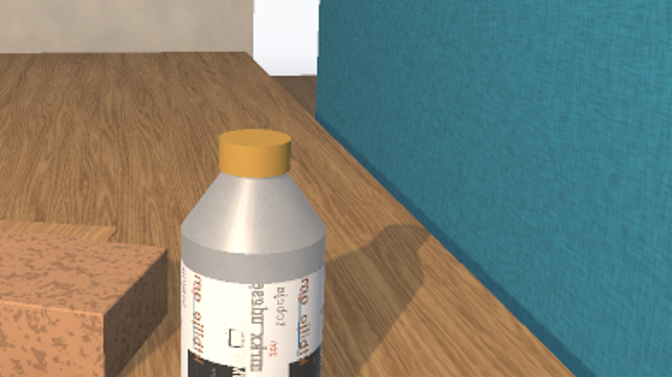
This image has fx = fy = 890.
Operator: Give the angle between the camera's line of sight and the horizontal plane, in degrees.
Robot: 17°
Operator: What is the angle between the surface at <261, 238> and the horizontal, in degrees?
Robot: 55°
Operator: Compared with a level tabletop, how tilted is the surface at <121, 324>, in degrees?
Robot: 90°
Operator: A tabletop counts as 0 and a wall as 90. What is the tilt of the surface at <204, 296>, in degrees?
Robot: 90°
